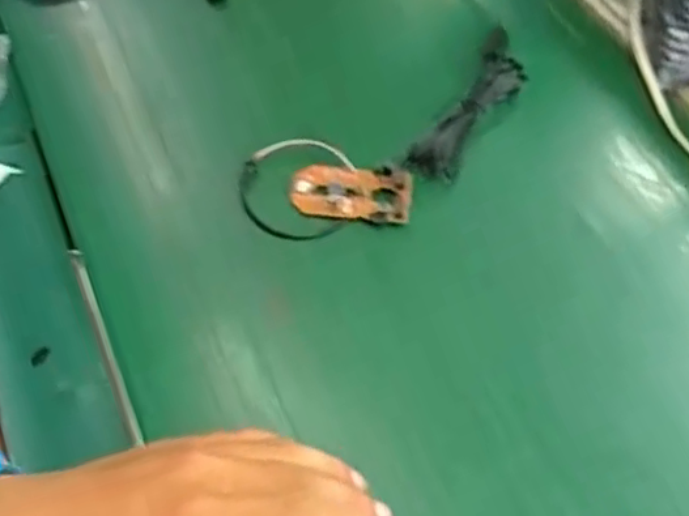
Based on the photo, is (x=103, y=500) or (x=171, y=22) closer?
(x=103, y=500)

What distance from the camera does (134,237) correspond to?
58.0 centimetres

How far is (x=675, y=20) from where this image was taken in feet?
1.745

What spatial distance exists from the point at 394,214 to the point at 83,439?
0.675ft

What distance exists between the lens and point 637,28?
1.821 ft

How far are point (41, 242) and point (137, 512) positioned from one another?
20.3cm

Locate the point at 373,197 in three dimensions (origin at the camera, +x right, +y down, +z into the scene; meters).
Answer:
(0.017, -0.036, 0.463)

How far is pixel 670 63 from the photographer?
53.0cm

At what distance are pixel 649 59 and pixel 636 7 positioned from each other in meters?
0.054

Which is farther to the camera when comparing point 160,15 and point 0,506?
point 160,15

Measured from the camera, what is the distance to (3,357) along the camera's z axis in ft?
1.258

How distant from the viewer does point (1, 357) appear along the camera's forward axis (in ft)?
1.257

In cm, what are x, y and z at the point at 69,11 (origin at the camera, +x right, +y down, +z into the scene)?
(-19.6, -17.6, 55.2)

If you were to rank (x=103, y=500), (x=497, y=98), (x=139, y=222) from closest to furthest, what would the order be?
(x=103, y=500) < (x=497, y=98) < (x=139, y=222)

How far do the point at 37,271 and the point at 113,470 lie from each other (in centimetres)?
15.3

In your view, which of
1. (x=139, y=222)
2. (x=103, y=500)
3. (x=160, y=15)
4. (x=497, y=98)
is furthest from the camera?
(x=160, y=15)

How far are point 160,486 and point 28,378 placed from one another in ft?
0.382

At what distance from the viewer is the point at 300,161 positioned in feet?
1.549

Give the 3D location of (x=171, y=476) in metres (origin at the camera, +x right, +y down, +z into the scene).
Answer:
(-0.068, 0.086, 0.303)

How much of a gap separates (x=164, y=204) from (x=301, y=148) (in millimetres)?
146

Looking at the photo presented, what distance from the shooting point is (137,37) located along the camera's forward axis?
2.152ft

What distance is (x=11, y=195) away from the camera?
1.477ft

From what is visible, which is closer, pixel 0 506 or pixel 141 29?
pixel 0 506
